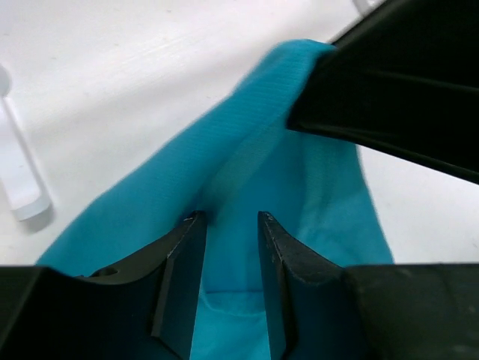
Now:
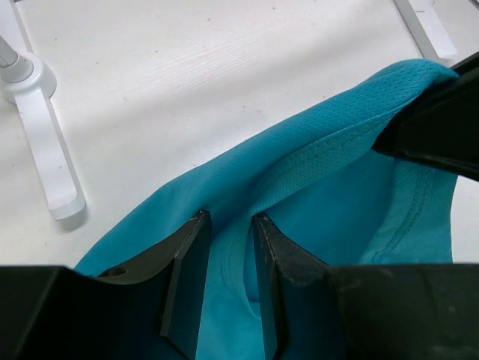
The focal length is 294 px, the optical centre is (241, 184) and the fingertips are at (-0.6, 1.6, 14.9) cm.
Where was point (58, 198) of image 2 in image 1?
[20, 198]
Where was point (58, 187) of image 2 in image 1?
[20, 187]
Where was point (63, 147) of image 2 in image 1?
[22, 146]
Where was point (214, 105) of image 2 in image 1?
[179, 96]
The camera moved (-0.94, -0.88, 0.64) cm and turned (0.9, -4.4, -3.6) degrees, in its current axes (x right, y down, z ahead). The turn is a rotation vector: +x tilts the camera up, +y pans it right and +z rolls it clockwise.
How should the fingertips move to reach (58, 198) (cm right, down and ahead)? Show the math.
In image 1: (20, 198)
Lens distortion: small
Without the rotation = (20, 198) rotated by (-0.9, 4.4, 3.6) degrees = (53, 189)
Parallax in y = 189 - 198 = -9 px, too small to triangulate
Depth ~ 29.2 cm
Right of the camera ~ -18.5 cm
Down from the camera ~ 1.4 cm
From the fingertips = (right, down, depth) - fingertips = (-18.5, 1.4, 29.2) - (-0.6, 1.6, 14.9) = (-17.9, -0.2, 14.3) cm
If I closed now, would that point be between the fingertips? no
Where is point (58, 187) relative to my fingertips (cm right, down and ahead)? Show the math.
In image 1: (20, 187)
Lens distortion: small
Without the rotation = (20, 187) rotated by (-0.9, 4.4, 3.6) degrees = (54, 179)
Parallax in y = 179 - 187 = -8 px, too small to triangulate
Depth ~ 29.7 cm
Right of the camera ~ -18.8 cm
Down from the camera ~ 0.4 cm
From the fingertips = (right, down, depth) - fingertips = (-18.8, 0.4, 29.7) - (-0.6, 1.6, 14.9) = (-18.2, -1.2, 14.8) cm
If I closed now, would that point be between the fingertips? no
